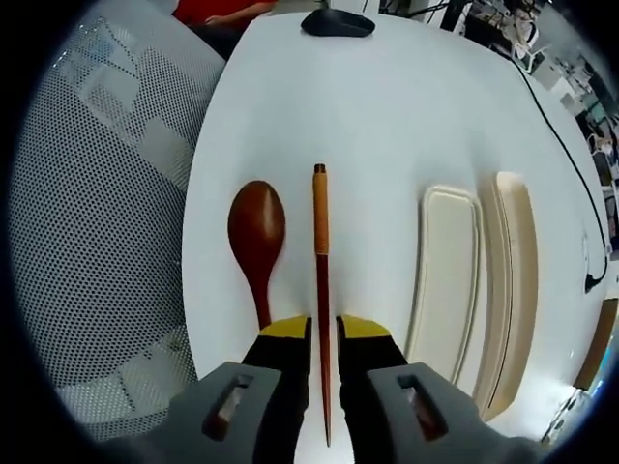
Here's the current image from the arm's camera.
Prompt: Estimate the camera's range to the spoon at column 256, row 232.
Response: around 12.2 centimeters

Prompt: Measure how far the spoon at column 256, row 232 and the chopstick at column 321, row 280 are from each other.
Response: around 5.0 centimeters

Prompt: Let me check the distance from pixel column 247, row 362 to pixel column 437, row 303.
Response: around 12.4 centimeters

Prompt: What's the camera's distance to the chopstick at column 321, row 280?
Response: around 12.4 centimeters

Prompt: Does the camera see pixel column 247, row 362 from a shorter distance than pixel column 271, row 63? (yes/no)
Response: yes

Prompt: What's the camera depth reading for pixel column 325, row 277?
Response: around 12.5 centimeters

Prompt: Give me the depth of pixel column 307, row 278.
Response: around 12.8 centimeters

